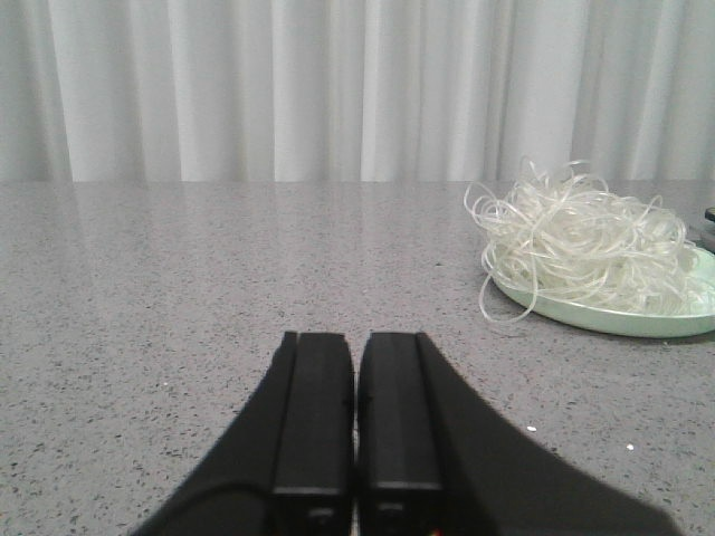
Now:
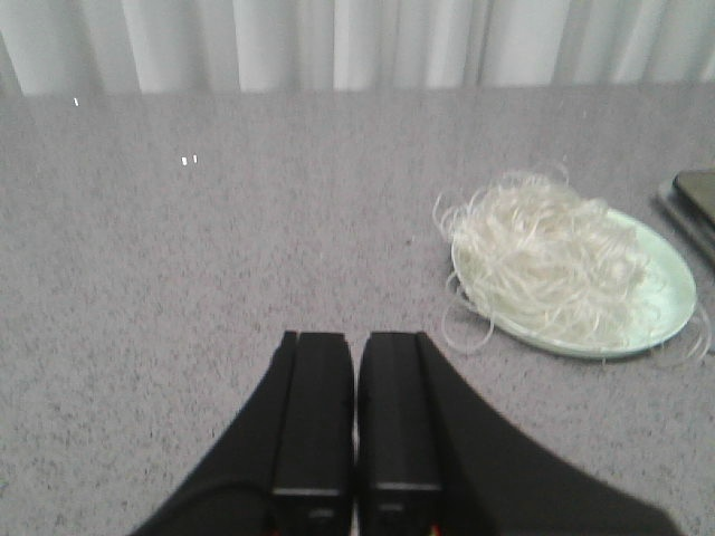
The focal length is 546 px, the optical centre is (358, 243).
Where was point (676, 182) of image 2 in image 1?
[707, 214]
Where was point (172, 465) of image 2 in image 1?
[177, 408]
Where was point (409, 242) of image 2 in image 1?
[439, 264]
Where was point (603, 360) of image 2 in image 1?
[665, 341]
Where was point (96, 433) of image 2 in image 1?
[96, 383]
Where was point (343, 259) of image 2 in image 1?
[371, 272]
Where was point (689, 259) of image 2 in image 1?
out of view
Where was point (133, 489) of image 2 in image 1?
[129, 426]
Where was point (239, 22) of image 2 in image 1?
[278, 119]
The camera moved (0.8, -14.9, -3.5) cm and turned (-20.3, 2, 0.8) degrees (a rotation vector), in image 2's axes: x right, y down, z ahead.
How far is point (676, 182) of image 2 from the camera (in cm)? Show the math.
Same point in image 1: (707, 214)
Lens distortion: small
With the camera's turn undone = (707, 214) rotated by (20.3, -2, -0.8) degrees = (708, 5)
Parallax in y = 5 - 182 = -177 px
Pixels from centre = 5 - 243 = -238 px
Depth = (focal length * move down - pixels from centre * move ahead) / parallax = (546 * (-14.9) - (-238) * (-3.5)) / (-177) = (-8135.4 - 833) / (-177) = -8968.4 / (-177) = 50.7 cm
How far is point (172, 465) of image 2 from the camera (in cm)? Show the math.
Same point in image 1: (177, 408)
Lens distortion: small
With the camera's turn undone = (177, 408) rotated by (20.3, -2, -0.8) degrees = (165, 213)
Parallax in y = 213 - 465 = -252 px
Pixels from centre = 213 - 243 = -30 px
Depth = (focal length * move down - pixels from centre * move ahead) / parallax = (546 * (-14.9) - (-30) * (-3.5)) / (-252) = (-8135.4 - 105) / (-252) = -8240.4 / (-252) = 32.7 cm
